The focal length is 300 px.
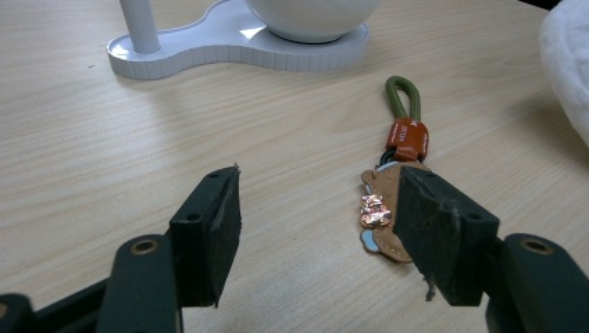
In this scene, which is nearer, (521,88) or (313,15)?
(313,15)

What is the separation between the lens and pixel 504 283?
6.2 cm

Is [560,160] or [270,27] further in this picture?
[270,27]

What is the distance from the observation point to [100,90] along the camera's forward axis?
214 mm

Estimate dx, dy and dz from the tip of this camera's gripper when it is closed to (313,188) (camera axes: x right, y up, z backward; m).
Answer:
(0.001, -0.004, -0.054)

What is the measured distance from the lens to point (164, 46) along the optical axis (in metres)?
0.241

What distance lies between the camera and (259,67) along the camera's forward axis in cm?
26.0

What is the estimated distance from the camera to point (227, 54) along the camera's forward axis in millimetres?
256

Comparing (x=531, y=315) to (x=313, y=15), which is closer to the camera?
(x=531, y=315)

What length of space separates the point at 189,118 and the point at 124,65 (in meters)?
0.076

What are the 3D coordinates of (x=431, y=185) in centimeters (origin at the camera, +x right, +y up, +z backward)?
(3.9, -0.5, -8.6)

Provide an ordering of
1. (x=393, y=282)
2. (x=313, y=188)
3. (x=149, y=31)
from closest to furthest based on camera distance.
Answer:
(x=393, y=282), (x=313, y=188), (x=149, y=31)

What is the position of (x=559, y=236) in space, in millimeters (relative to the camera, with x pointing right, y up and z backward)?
(142, -38, -161)

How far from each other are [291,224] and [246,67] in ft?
0.530

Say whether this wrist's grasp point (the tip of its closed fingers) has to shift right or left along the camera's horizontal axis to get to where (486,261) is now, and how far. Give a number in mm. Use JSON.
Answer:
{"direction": "right", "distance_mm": 34}

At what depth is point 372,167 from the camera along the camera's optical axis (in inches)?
7.27

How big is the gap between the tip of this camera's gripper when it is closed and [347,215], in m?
0.050

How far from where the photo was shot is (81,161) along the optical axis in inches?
6.48

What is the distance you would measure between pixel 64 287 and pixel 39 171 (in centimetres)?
7.4

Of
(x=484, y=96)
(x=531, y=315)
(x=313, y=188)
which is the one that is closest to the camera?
(x=531, y=315)

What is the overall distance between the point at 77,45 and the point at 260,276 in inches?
10.41

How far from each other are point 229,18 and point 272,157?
0.611 feet

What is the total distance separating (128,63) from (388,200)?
0.679ft

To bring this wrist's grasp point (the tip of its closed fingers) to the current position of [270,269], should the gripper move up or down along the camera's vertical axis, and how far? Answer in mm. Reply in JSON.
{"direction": "down", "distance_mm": 38}

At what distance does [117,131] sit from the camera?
0.607 ft

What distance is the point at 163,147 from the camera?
7.03 inches

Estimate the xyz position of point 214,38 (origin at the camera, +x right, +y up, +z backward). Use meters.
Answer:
(-0.069, 0.111, -0.260)
